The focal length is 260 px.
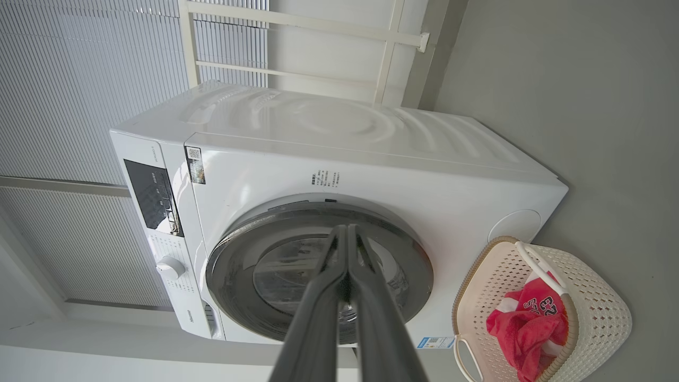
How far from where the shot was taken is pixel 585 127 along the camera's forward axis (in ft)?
1.574

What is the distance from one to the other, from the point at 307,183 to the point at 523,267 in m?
0.471

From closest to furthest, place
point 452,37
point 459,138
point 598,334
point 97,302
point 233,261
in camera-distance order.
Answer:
point 598,334
point 233,261
point 459,138
point 452,37
point 97,302

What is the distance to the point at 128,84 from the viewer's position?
124.3 centimetres

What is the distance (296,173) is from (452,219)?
0.311 meters

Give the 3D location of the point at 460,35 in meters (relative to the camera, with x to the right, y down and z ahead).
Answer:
(0.468, -0.681, 0.981)

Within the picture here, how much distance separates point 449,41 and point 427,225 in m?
0.904

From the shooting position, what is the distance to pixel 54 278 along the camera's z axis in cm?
173.8

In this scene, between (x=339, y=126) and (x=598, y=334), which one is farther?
(x=339, y=126)

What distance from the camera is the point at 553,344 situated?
1.342 feet

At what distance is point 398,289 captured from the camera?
590 millimetres

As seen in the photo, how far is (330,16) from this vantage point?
3.701 ft

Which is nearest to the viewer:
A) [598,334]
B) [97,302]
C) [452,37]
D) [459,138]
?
[598,334]

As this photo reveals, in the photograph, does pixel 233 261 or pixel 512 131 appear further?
pixel 512 131

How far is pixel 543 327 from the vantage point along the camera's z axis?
0.404 meters

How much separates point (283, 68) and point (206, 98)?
750 mm

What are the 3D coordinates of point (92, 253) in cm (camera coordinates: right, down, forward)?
(-163.7, 27.2, 168.0)

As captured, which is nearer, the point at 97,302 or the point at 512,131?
the point at 512,131

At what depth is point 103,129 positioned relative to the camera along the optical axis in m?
1.341

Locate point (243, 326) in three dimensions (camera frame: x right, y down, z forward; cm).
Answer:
(-23.2, 27.9, 63.4)

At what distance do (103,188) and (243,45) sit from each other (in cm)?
115.6

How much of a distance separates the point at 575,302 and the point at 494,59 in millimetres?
762

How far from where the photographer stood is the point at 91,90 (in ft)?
4.094
